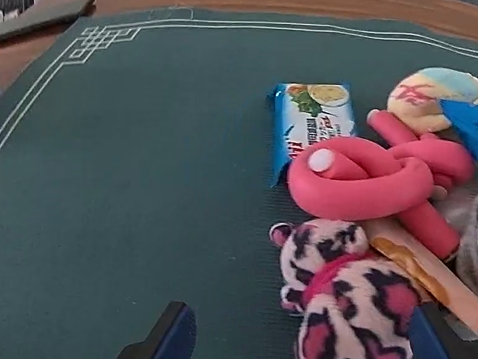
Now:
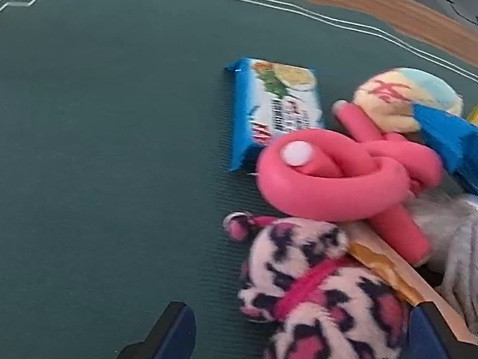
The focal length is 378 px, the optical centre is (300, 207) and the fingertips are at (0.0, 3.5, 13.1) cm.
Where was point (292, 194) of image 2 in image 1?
[318, 198]
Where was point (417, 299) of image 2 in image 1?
[435, 289]
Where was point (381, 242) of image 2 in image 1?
[408, 237]
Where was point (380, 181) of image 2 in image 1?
[401, 179]
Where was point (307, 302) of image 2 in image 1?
[320, 293]
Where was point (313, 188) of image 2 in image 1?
[336, 190]
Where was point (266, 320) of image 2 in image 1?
[299, 313]
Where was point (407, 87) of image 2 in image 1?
[430, 86]
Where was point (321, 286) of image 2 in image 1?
[334, 278]
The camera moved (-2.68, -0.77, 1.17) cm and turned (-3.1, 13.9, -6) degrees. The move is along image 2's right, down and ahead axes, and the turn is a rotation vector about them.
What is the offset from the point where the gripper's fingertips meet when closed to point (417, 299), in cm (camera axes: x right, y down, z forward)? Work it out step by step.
Match in image 1: (435, 289)
Lens distortion: significant, but it mostly cancels in the depth
Corrected for the turn = (435, 289) rotated by (3.1, -13.9, 6) degrees = (330, 272)
Disparity in x = 330 - 417 = -87 px
Pixels from centre = 330 - 300 = 30 px
Depth = (focal length * move right - pixels from centre * move ahead) / disparity = (378 * (-2.68) - 30 * 1.17) / (-87) = (-1013.04 - 35.1) / (-87) = -1048.14 / (-87) = 12.0 cm
Right of the camera ≈ 3.9 cm
Down from the camera ≈ 3.1 cm
From the fingertips = (right, down, depth) - fingertips = (3.9, 3.1, 12.0) - (0.0, 3.5, 13.1) = (3.9, -0.4, -1.1) cm
Is that point where the fingertips would close? maybe
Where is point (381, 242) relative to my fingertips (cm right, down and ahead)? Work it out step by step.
Match in image 1: (408, 237)
Lens distortion: small
Corrected for the turn = (408, 237) rotated by (3.1, -13.9, 6) degrees = (311, 222)
Disparity in x = 311 - 381 = -70 px
Pixels from centre = 311 - 300 = 11 px
Depth = (focal length * move right - pixels from centre * move ahead) / disparity = (378 * (-2.68) - 11 * 1.17) / (-70) = (-1013.04 - 12.87) / (-70) = -1025.91 / (-70) = 14.7 cm
Right of the camera = (x - centre x) * depth / focal length = (381 - 300) * 14.7 / 378 = 3.1 cm
Down from the camera = (y - centre y) * depth / focal length = (242 - 207) * 14.7 / 378 = 1.4 cm
From the fingertips = (right, down, depth) - fingertips = (3.1, 1.4, 14.7) - (0.0, 3.5, 13.1) = (3.1, -2.1, 1.6) cm
Is that point where the fingertips would close? no
